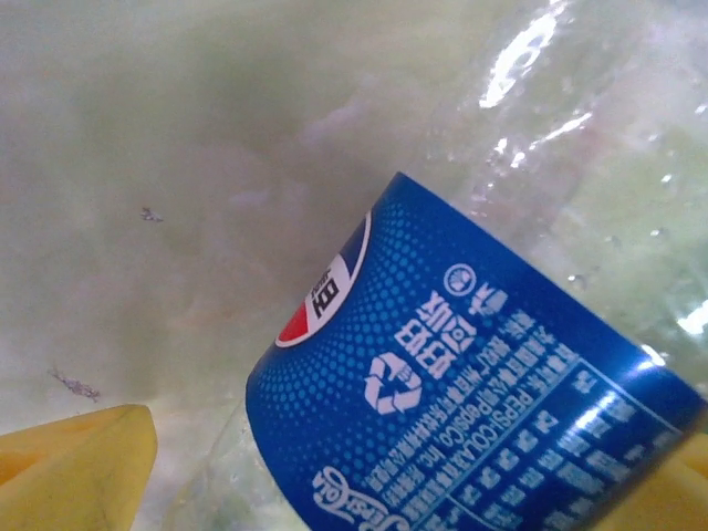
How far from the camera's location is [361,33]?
9.0 centimetres

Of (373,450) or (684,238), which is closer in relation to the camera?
(373,450)

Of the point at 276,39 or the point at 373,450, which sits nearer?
the point at 373,450

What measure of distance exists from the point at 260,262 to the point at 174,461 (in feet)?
0.183

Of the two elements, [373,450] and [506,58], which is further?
[506,58]

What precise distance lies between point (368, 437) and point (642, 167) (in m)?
0.088

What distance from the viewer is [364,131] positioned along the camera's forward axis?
3.71 inches

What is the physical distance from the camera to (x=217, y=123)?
92 millimetres

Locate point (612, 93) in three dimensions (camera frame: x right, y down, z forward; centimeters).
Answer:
(5.7, -3.8, 9.5)

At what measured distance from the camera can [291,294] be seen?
0.101m

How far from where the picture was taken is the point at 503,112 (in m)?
0.091

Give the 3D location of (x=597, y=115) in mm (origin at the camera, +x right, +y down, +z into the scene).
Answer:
(54, -33, 95)

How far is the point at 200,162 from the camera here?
93 mm

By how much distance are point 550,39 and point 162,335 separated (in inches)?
4.26

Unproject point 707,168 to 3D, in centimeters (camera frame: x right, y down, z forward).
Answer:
(8.2, -2.2, 10.0)

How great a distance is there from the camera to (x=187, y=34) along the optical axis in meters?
0.088

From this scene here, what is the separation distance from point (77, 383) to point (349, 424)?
0.077m

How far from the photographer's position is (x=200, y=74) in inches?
3.54

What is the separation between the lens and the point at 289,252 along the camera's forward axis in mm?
99
